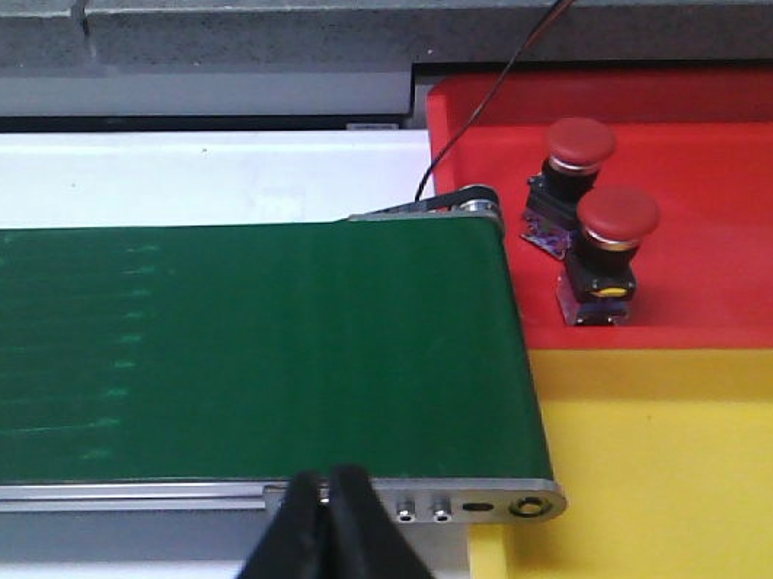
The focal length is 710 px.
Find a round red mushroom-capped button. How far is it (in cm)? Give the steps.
Pixel: (580, 141)
Opposite edges: (548, 142), (615, 142)
Size in the image = 615 - 548 = 67 px
Physical size ~ 3.5 cm
Depth = focal length * physical size / size in the image = 710 * 3.5 / 67 = 37.1 cm
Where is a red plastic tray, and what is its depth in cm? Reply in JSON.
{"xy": [705, 136], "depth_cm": 51.4}
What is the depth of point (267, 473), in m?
0.277
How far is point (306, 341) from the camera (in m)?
0.319
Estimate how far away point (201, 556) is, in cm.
32.9
